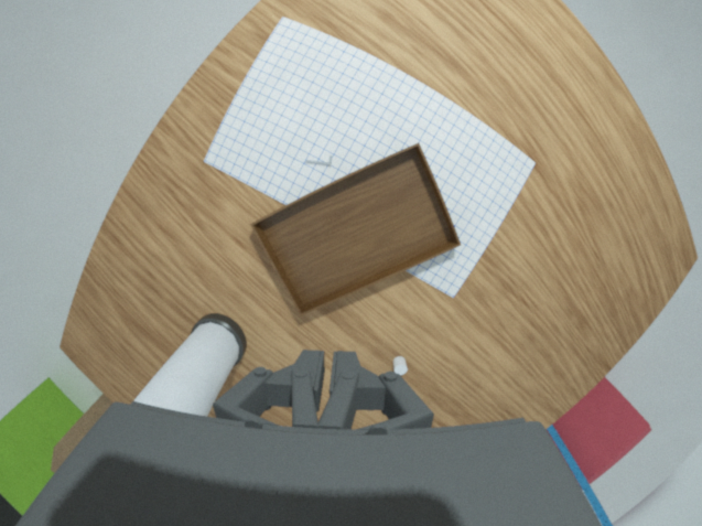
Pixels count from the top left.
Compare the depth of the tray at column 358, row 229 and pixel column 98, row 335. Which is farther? pixel column 98, row 335
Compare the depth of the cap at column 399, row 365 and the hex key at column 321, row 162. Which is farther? the cap
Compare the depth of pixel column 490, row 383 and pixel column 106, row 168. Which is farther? pixel column 106, row 168
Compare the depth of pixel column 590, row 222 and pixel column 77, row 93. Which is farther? pixel column 77, row 93
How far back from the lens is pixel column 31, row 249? around 114.2 centimeters
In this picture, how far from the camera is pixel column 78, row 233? around 111.0 centimeters
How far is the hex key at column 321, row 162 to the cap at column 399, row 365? around 30.1 centimeters
